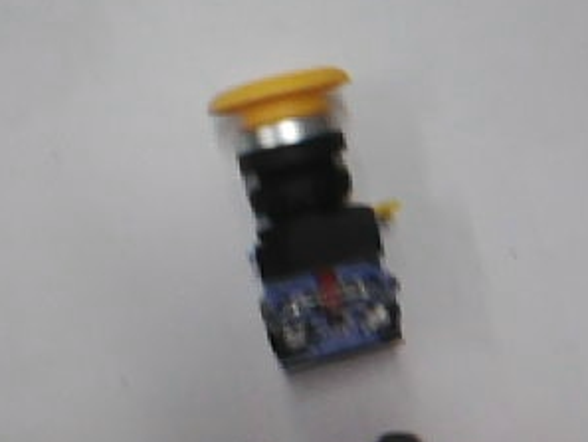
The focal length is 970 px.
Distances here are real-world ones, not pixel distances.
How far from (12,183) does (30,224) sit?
0.012 meters

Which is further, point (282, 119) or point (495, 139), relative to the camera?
point (495, 139)

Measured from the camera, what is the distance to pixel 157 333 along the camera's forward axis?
0.886ft

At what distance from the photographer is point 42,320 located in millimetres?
268

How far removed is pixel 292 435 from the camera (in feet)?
0.894

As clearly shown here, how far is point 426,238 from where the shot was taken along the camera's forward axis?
27.5 cm

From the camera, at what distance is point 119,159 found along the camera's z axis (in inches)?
10.63

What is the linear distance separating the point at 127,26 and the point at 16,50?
0.030 metres

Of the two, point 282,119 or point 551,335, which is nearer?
point 282,119

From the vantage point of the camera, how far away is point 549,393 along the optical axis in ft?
0.909

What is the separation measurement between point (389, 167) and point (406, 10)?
0.044 metres

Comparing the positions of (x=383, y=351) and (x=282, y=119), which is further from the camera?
(x=383, y=351)

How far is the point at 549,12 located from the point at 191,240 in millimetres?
120

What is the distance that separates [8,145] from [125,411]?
7.9 cm

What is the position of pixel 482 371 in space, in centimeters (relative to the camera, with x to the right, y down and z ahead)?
(5.4, 4.3, 27.6)

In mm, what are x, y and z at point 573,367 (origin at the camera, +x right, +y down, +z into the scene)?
(80, 42, 277)

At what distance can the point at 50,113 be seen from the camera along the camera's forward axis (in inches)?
10.58

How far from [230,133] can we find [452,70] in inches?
2.57

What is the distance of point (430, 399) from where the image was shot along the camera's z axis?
0.275 m

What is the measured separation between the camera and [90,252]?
10.59 inches

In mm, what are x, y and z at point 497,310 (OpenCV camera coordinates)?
(58, 25, 276)
